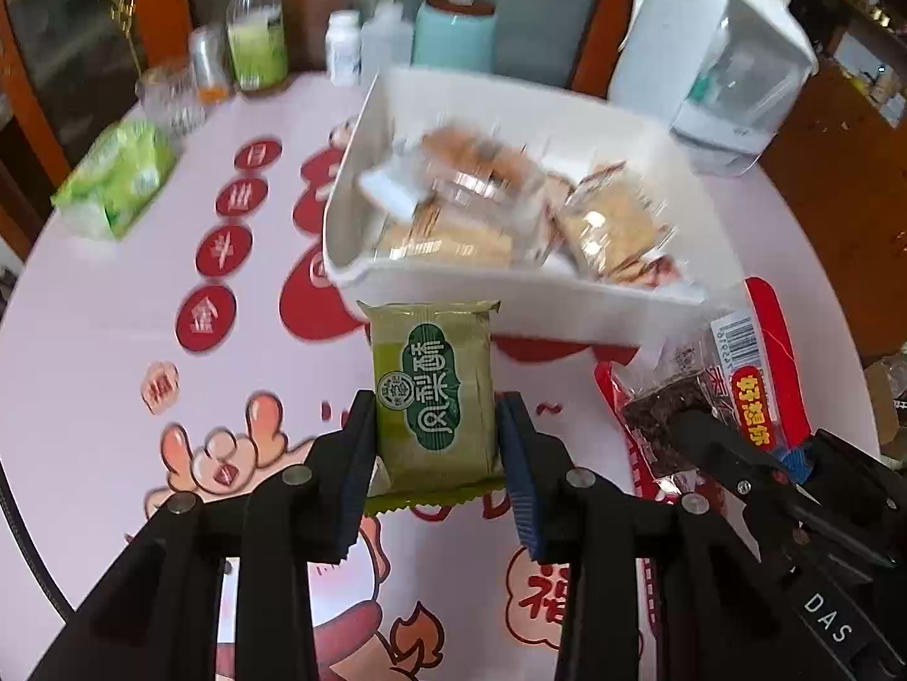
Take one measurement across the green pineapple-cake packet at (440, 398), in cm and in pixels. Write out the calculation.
Actual size ~ 3.3 cm
Endpoints: (374, 401), (492, 396)
Apparent size = sqrt((492 - 374)**2 + (401 - 396)**2) = 118 px
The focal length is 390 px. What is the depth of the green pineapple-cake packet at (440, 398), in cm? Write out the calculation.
Distance from the camera = focal length * actual size / apparent size = 390 * 3.3 / 118 = 10.9 cm
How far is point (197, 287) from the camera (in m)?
0.283
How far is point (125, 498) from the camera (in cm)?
18.9
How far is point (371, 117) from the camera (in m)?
0.310
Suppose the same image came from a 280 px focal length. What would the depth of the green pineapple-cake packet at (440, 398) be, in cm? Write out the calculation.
Distance from the camera = focal length * actual size / apparent size = 280 * 3.3 / 118 = 7.8 cm
